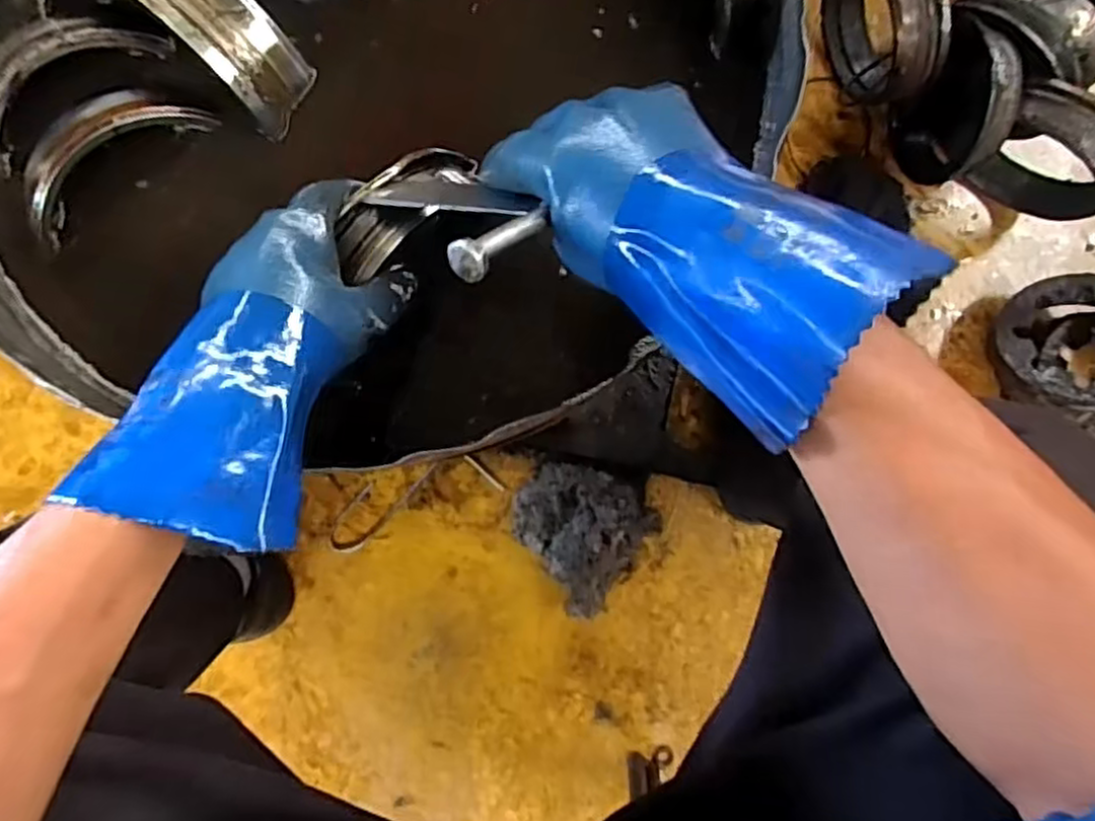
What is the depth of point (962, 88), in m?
0.80
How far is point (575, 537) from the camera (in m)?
0.76
